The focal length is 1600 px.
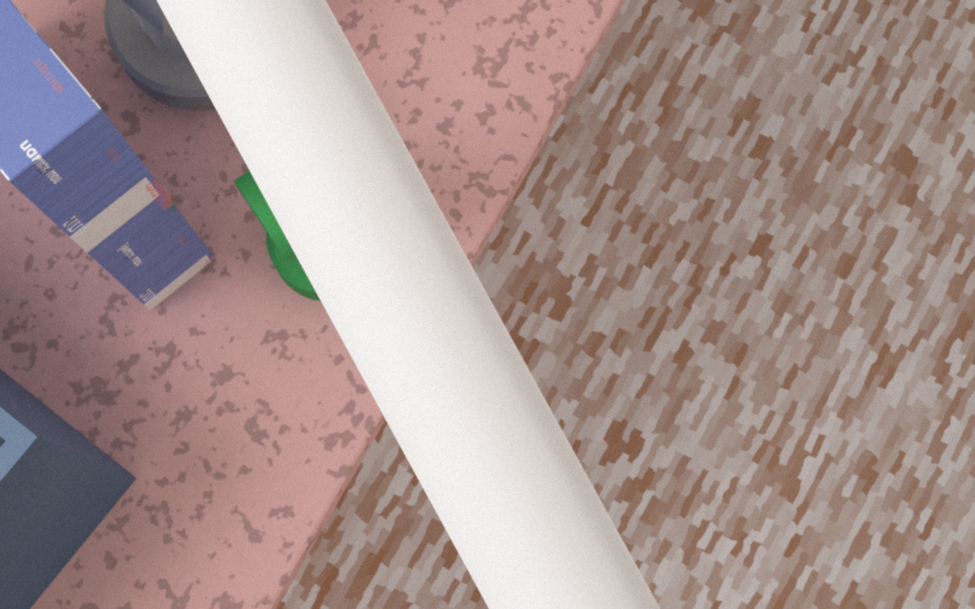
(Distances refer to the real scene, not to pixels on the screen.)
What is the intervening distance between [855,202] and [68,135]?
1156 mm

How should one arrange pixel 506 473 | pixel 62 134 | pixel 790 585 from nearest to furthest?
1. pixel 506 473
2. pixel 62 134
3. pixel 790 585

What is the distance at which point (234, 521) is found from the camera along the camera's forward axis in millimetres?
987

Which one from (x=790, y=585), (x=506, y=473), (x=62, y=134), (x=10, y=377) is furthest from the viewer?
(x=790, y=585)

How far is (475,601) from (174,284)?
0.73 metres

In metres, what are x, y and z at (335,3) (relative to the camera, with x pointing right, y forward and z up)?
(-0.100, 1.053, 0.198)

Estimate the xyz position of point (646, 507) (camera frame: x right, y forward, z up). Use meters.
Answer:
(0.165, 1.657, -0.210)

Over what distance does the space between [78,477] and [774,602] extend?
0.94 m

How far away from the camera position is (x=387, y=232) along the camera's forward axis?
1.434ft

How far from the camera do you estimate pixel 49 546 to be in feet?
3.03

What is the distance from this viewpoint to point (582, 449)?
1.67 m

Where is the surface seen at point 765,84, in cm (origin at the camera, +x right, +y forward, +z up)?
(30.4, 174.7, 24.0)

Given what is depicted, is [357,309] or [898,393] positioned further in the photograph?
[898,393]

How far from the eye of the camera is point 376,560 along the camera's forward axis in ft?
5.41

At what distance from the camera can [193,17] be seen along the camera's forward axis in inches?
17.46

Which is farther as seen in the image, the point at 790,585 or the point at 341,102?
the point at 790,585

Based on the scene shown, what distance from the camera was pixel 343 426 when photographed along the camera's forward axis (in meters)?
1.00

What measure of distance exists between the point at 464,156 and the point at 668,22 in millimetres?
790

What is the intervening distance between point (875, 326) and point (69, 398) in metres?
0.96

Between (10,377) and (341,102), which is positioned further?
(10,377)

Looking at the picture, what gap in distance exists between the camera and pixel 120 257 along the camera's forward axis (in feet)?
2.95

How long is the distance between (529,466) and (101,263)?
0.51 m

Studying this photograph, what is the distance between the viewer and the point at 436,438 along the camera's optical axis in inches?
17.21
